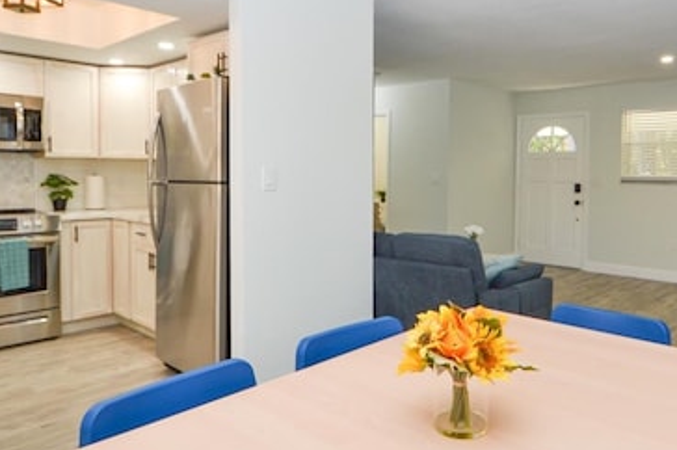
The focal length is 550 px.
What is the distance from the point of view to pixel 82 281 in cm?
460

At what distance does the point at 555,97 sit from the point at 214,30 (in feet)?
16.9

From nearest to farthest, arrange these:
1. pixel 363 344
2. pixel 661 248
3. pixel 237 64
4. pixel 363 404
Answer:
pixel 363 404 → pixel 363 344 → pixel 237 64 → pixel 661 248

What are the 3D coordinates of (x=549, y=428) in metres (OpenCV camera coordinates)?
(0.46, 0.44, 1.18)

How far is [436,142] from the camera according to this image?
6.52 meters

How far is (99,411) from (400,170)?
19.3ft

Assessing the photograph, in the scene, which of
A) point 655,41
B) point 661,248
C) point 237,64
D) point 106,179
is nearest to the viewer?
point 237,64

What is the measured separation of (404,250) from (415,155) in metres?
3.21

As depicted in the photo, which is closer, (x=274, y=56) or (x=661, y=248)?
(x=274, y=56)

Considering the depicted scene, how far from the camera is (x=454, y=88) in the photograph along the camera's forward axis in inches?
251

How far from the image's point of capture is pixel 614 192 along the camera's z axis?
21.4 feet

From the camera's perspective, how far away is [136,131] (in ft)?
16.1

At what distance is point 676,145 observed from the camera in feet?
19.4

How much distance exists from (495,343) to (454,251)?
96.2 inches

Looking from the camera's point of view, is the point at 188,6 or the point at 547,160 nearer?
the point at 188,6

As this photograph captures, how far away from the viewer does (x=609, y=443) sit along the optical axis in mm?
1102

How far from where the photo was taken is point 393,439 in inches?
45.9

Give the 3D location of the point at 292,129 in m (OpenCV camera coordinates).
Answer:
(-0.22, -0.51, 2.89)

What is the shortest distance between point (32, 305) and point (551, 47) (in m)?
4.58

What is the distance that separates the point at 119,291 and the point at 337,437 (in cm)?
387

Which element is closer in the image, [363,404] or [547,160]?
[363,404]

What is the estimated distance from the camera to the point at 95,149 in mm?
4823

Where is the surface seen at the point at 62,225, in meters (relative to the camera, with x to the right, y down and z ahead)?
(-2.03, -0.02, 4.47)
